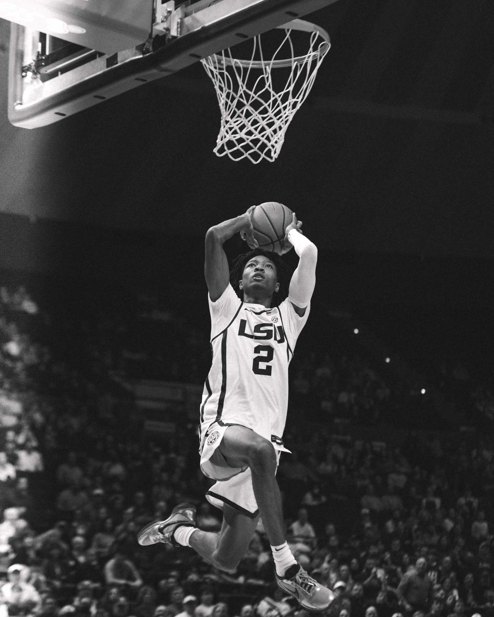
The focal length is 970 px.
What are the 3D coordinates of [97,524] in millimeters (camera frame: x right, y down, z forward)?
(-1802, 2597, 11625)

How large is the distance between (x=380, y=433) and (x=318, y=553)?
4946mm

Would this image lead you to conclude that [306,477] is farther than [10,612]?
Yes

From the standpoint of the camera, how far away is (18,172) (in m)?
15.8

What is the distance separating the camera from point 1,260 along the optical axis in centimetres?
1705

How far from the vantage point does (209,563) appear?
12.1 m

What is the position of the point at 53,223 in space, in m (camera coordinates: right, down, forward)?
(-3.45, -1.52, 17.22)

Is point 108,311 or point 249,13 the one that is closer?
point 249,13

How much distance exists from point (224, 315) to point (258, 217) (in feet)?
2.07

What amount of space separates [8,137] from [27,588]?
736 centimetres

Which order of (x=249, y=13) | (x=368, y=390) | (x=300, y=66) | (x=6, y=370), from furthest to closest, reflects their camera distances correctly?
1. (x=368, y=390)
2. (x=6, y=370)
3. (x=300, y=66)
4. (x=249, y=13)

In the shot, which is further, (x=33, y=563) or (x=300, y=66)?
(x=33, y=563)

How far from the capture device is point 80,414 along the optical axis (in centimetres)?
1446

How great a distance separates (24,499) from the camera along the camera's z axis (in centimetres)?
1224

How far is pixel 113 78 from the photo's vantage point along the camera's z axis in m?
5.63

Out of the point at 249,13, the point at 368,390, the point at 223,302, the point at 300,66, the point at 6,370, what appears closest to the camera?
the point at 249,13

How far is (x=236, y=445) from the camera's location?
5.44m

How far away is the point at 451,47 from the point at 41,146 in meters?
6.86

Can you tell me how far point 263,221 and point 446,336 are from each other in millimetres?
13903

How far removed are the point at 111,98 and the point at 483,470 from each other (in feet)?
28.8

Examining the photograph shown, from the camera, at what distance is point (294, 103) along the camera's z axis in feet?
52.0

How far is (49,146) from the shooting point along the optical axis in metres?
16.0

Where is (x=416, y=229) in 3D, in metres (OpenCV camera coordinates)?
(3.08, -1.43, 17.58)
